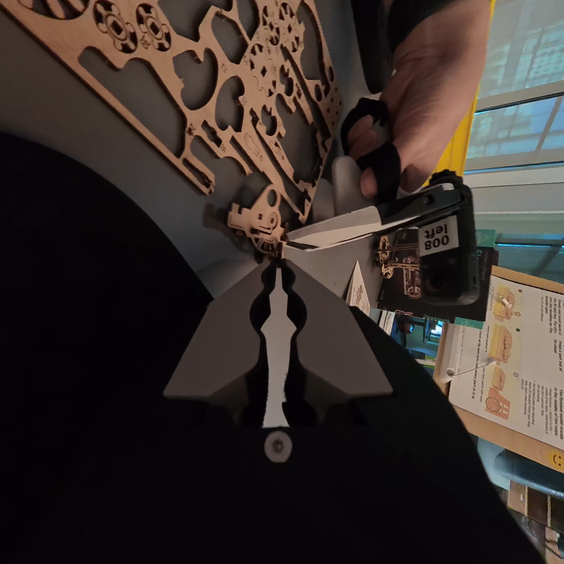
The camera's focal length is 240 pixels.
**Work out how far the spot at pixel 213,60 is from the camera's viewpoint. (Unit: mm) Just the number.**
112

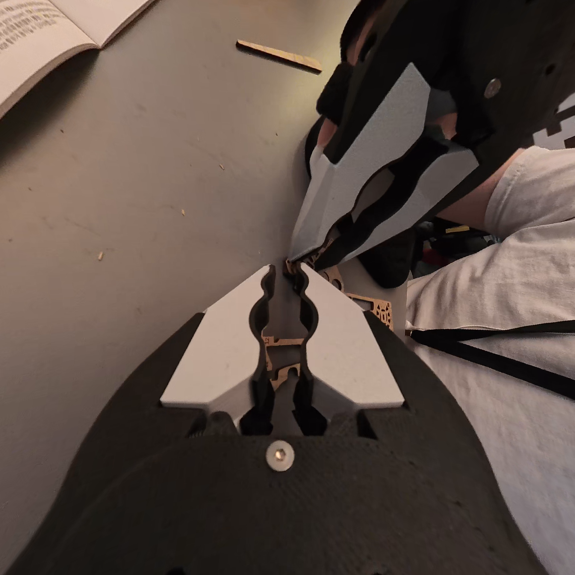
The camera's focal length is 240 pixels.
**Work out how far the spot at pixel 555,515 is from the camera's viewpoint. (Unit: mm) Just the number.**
175

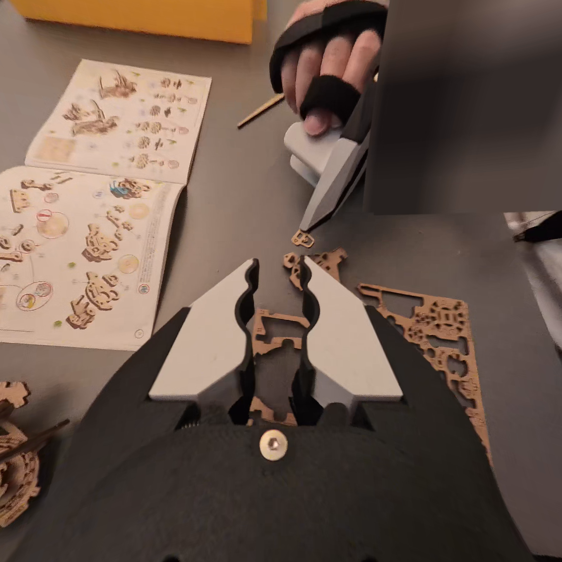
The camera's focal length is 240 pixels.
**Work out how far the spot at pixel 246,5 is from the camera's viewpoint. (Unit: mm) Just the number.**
260

